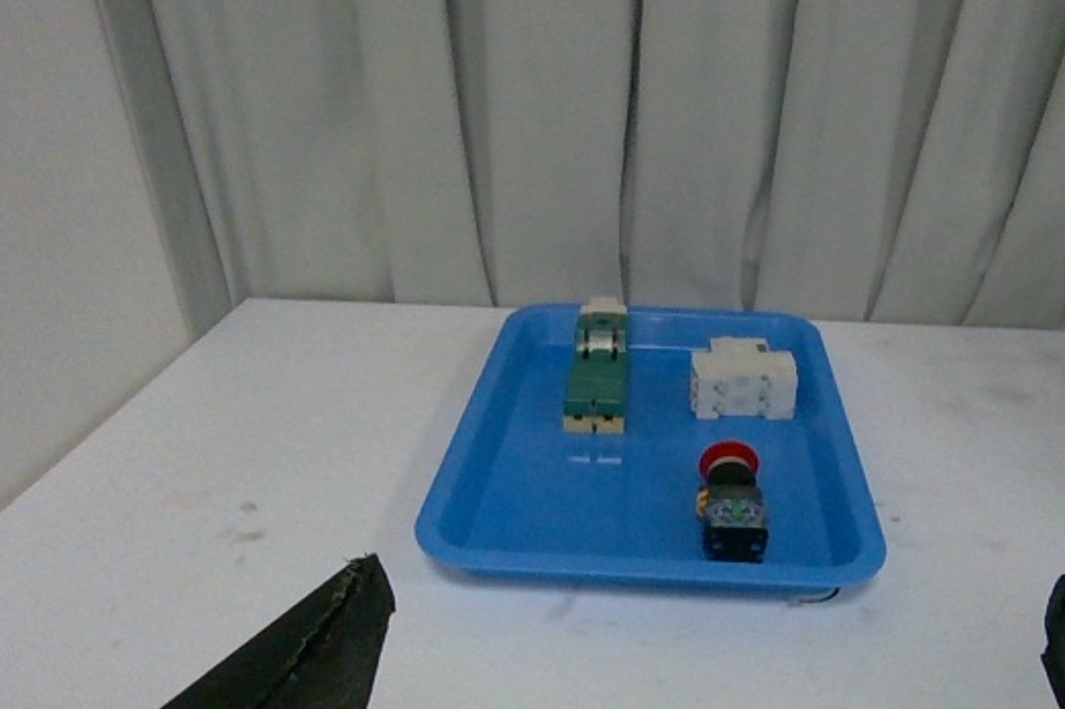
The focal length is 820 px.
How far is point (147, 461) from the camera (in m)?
0.557
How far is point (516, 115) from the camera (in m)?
0.653
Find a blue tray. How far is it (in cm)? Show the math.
Location: (534, 498)
Edges: (456, 435), (858, 458)
Apparent span = √((858 − 456)² + (458 − 435)²) = 403 px
Physical span ≈ 26.1 cm
Depth = focal length × physical span ÷ apparent span = 820 × 26.1 ÷ 403 = 53.1 cm
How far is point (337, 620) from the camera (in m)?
0.085
